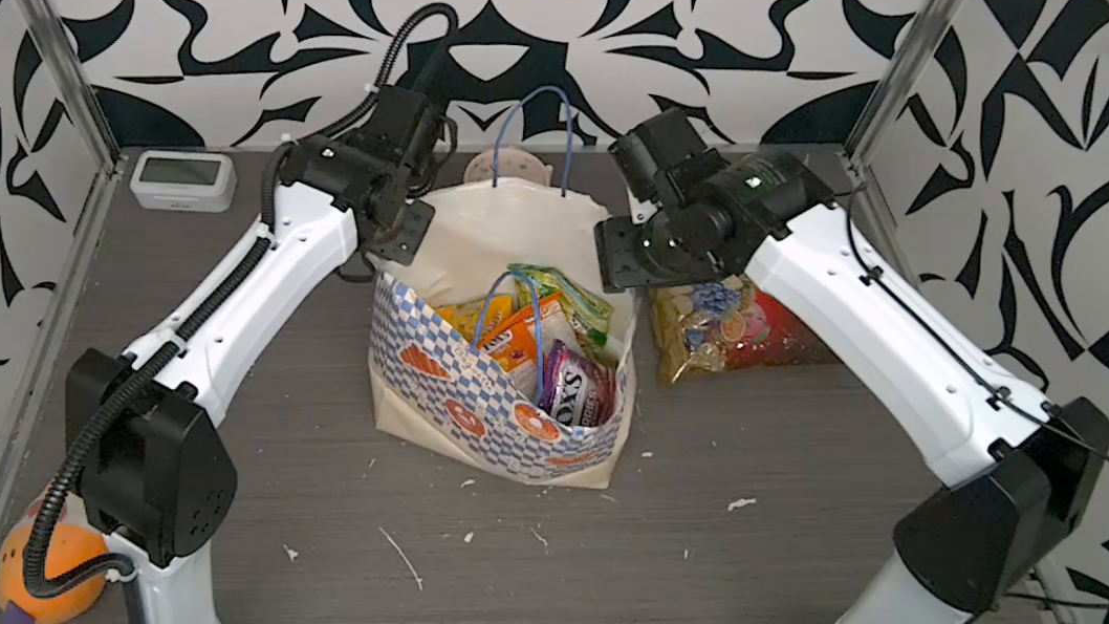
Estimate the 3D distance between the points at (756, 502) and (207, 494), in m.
0.632
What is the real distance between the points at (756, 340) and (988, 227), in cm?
33.6
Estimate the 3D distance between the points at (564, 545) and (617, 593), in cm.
7.0
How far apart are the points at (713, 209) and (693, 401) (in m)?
0.494
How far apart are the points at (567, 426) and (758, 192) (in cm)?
26.0
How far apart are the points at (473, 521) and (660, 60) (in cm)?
69.7
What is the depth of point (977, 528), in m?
0.447
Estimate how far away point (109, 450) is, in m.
0.502
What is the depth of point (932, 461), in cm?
47.8
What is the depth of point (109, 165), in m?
1.260
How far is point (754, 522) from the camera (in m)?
0.879
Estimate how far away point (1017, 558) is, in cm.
44.6
